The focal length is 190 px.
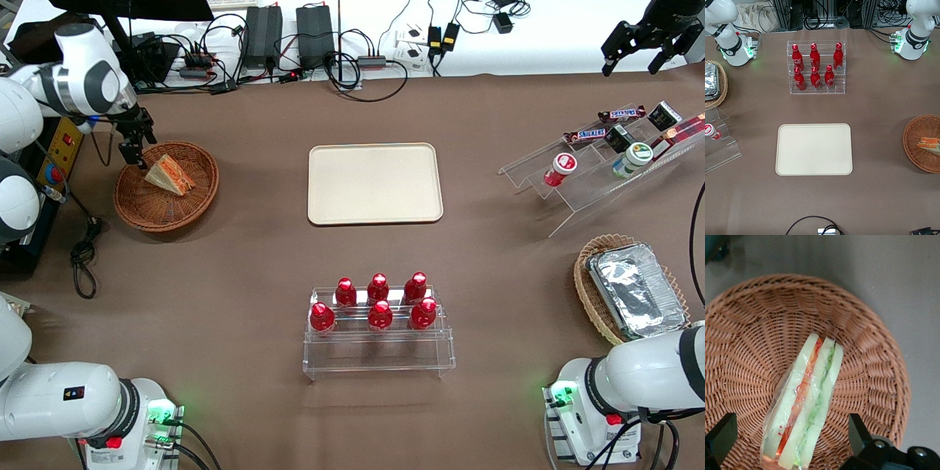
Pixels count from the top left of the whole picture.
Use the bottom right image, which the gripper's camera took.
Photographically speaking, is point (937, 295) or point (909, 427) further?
point (909, 427)

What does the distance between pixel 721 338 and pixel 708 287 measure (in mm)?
85

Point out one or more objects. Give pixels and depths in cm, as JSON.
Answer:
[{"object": "sandwich", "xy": [805, 406], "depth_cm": 18.3}, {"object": "basket", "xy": [725, 357], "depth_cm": 27.3}]

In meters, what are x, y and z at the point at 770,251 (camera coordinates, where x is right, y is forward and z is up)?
(-0.073, 0.259, 0.139)

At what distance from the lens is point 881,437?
117mm

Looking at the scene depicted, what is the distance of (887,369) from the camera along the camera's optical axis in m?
0.23

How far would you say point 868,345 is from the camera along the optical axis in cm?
23.6

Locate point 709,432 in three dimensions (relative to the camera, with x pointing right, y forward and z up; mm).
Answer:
(-70, 111, -50)

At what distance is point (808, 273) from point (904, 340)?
0.522 ft

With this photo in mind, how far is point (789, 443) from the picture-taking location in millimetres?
160

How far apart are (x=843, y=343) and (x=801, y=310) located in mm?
72

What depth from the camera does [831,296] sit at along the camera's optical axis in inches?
8.32

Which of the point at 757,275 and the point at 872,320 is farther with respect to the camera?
the point at 757,275

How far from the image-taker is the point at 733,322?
0.25 m

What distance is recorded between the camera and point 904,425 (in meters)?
0.22

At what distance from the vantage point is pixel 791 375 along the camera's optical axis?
0.661ft

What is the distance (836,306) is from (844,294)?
0.02 meters
